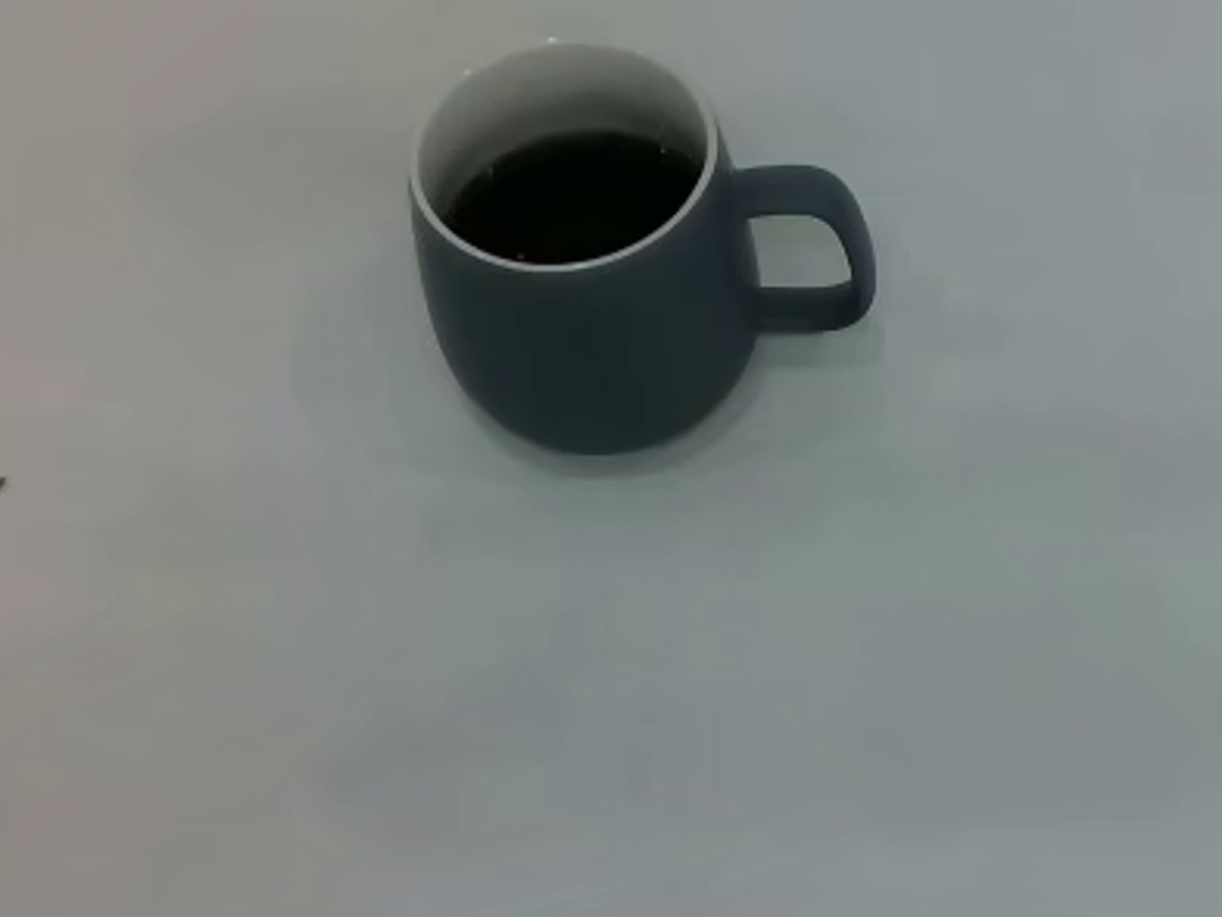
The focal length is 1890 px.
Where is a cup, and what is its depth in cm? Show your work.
Location: (593, 316)
Edge pixels: (505, 57), (726, 397)
Size in pixels = √((726 - 505)² + (397 - 57)²) = 406 px
Physical size ≈ 10.4 cm
Depth = focal length × physical size / size in pixels = 1890 × 10.4 / 406 = 48.4 cm
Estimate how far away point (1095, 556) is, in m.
0.488
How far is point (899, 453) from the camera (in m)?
0.502
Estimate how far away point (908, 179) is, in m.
0.546
